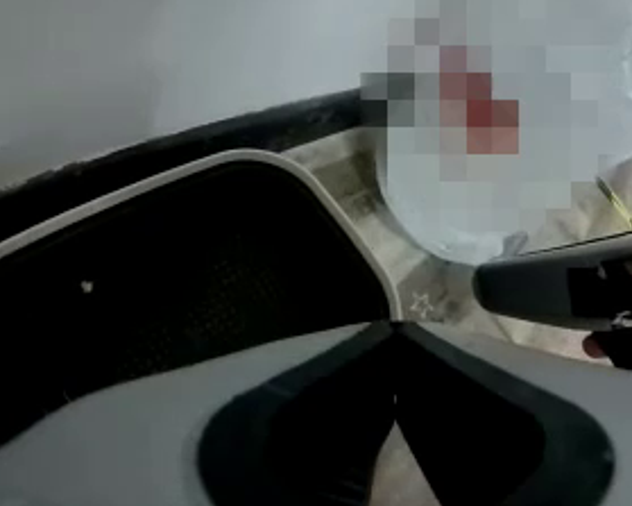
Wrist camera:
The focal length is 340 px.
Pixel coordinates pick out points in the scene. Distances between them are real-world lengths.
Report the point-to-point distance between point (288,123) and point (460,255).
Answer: Roughly 31.4 cm in a straight line.
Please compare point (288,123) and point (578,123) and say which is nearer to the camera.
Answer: point (578,123)
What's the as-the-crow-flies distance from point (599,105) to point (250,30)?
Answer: Around 34.6 cm, point to point.
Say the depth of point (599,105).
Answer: Its depth is about 23.8 cm.
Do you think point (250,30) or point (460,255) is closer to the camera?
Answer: Should be point (250,30).
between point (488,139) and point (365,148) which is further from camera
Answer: Looks like point (365,148).
